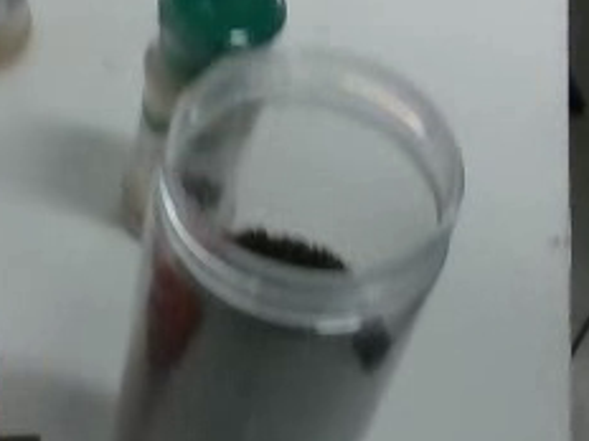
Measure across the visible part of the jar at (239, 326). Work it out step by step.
Physical size ≈ 5.8 cm
Edges: (141, 297), (391, 371)
Apparent size = √((391 - 141)² + (371 - 297)²) = 261 px
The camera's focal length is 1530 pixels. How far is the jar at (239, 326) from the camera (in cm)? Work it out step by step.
Distance = focal length · physical size / apparent size = 1530 · 5.8 / 261 = 34.0 cm
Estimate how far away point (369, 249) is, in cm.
33.4
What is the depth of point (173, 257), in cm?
31.2
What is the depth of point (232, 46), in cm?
43.5
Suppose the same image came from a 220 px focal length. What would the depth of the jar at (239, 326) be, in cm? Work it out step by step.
Distance = focal length · physical size / apparent size = 220 · 5.8 / 261 = 4.9 cm
